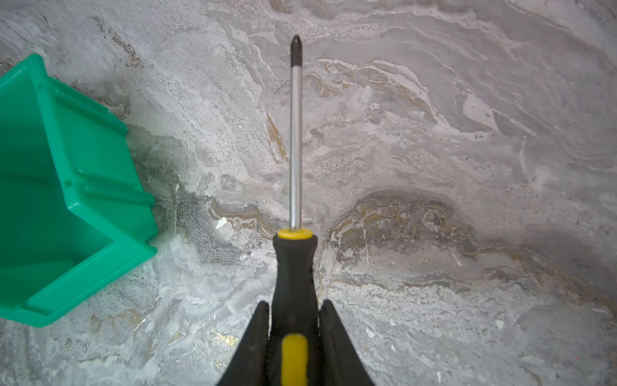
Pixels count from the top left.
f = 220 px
Looking at this photo, what's the depth of the spot at pixel [499, 66]? Tell me briefly.
It's 193 millimeters away.
Is the distance from the camera to the spot at pixel [248, 100] greater than the distance to the bin? Answer yes or no.
Yes
Estimate depth: the spot at pixel [520, 315]. Tell me briefly.
About 160 millimeters.
